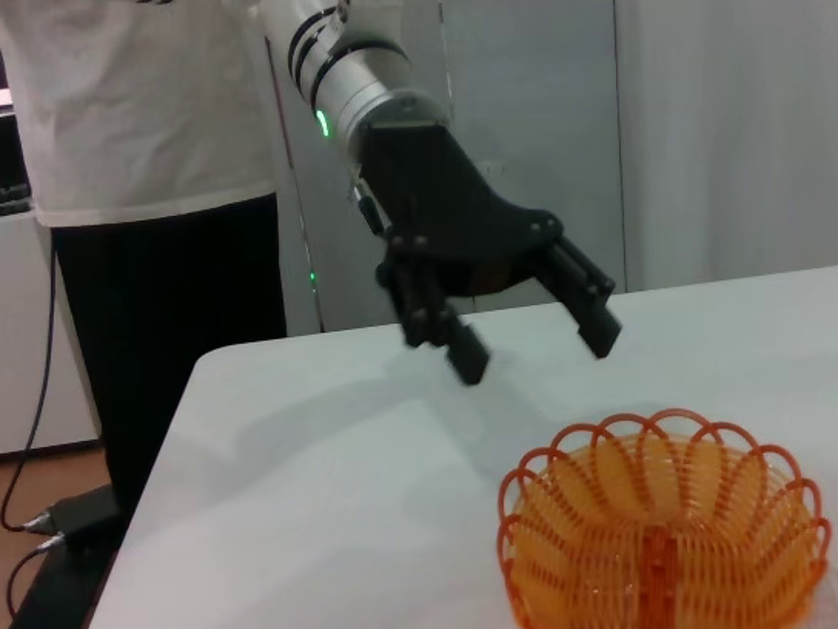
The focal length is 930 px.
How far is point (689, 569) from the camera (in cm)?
42.7
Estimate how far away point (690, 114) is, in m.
1.540
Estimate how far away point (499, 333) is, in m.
0.759
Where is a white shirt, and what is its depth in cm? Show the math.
Position in the image: (139, 121)
Endpoints: (16, 111), (250, 64)
Apparent span = sqrt((250 - 16)^2 + (111 - 64)^2) = 239 px
True span ≈ 25.9 cm
Depth = focal length * true span / apparent span = 930 * 25.9 / 239 = 100.8 cm
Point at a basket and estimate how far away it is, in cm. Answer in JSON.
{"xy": [663, 560], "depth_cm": 43.4}
